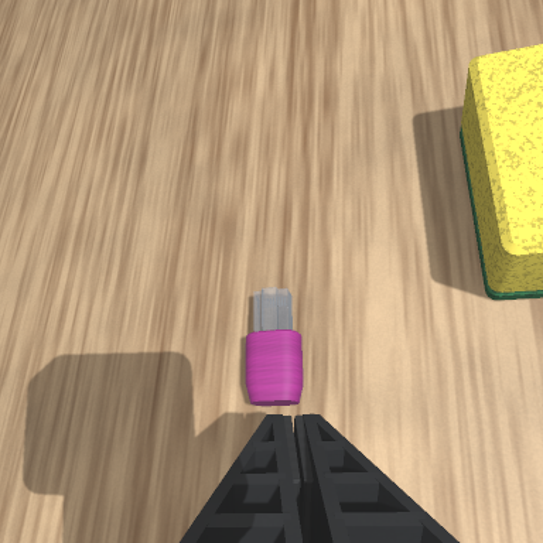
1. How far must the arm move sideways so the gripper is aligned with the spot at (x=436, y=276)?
5.2 cm to the right
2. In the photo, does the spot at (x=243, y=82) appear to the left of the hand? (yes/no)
yes
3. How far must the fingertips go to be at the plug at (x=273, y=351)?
roughly 4.5 cm
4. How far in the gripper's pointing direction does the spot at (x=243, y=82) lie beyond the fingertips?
roughly 14.9 cm
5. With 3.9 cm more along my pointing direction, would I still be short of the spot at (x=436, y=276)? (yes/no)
yes
